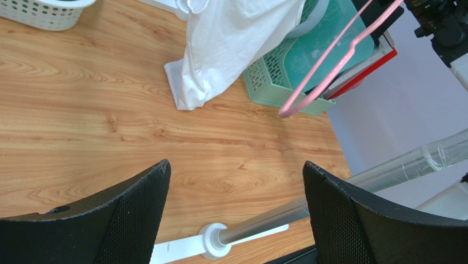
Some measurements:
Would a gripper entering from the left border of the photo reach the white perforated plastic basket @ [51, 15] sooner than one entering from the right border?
yes

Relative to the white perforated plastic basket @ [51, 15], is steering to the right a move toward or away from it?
away from

